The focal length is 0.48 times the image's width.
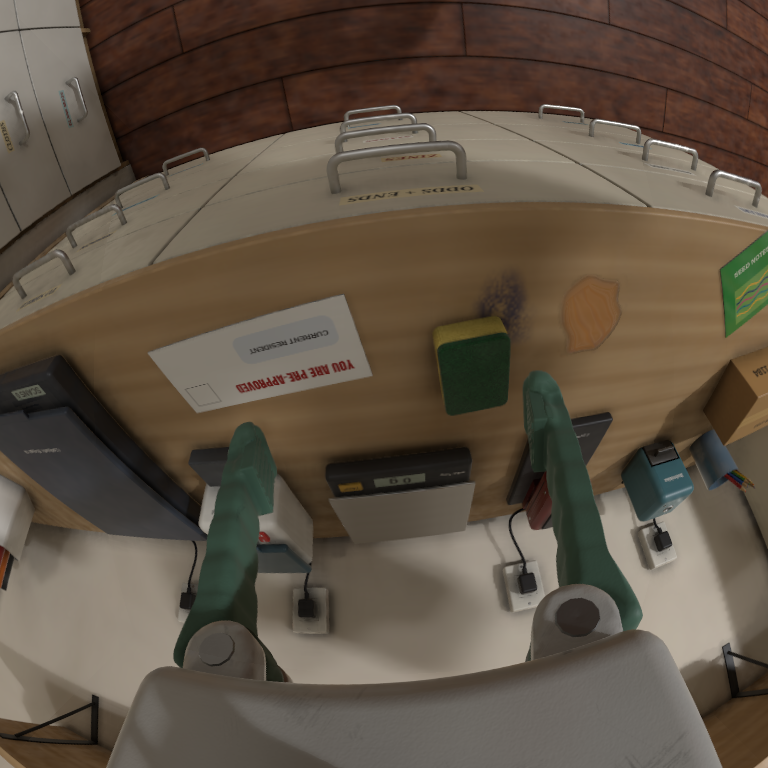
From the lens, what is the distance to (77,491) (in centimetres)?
43.0

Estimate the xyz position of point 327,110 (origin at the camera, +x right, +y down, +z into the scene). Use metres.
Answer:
(-0.154, -0.747, 0.809)

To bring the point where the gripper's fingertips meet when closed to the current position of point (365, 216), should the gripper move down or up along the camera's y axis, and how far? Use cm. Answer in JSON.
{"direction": "up", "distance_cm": 14.5}

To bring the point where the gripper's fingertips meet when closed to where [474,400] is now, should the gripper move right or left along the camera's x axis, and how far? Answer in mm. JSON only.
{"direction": "right", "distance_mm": 84}

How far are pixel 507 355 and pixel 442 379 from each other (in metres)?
0.062

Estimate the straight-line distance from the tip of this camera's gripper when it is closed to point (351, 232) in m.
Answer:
0.157

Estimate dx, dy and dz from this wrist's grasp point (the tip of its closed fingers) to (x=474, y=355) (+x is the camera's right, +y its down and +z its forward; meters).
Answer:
(0.073, -0.045, 0.135)

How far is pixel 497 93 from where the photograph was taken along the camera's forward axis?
781 mm

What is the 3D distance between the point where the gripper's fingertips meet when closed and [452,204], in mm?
189

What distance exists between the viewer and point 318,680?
508 millimetres

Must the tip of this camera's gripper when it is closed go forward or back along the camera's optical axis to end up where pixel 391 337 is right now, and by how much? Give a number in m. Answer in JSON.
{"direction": "forward", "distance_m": 0.157}

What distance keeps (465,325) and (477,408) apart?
0.093m

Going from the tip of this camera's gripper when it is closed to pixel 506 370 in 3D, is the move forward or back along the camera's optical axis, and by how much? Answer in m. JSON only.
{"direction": "forward", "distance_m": 0.152}

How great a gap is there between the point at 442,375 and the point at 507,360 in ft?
0.199

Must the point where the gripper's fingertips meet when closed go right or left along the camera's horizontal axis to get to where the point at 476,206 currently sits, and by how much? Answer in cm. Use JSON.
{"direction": "right", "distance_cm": 6.5}

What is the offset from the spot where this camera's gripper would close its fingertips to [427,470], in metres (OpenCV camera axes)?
(0.050, 0.087, 0.274)

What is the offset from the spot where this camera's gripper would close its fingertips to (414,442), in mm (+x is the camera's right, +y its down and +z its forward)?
(34, 53, 282)

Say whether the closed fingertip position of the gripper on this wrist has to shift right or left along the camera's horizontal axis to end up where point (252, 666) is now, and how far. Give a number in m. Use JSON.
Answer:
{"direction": "left", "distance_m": 0.032}

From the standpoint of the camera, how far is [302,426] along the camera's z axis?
419 mm

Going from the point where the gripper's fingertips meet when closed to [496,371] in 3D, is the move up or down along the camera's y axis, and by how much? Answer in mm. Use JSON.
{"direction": "up", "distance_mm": 32}
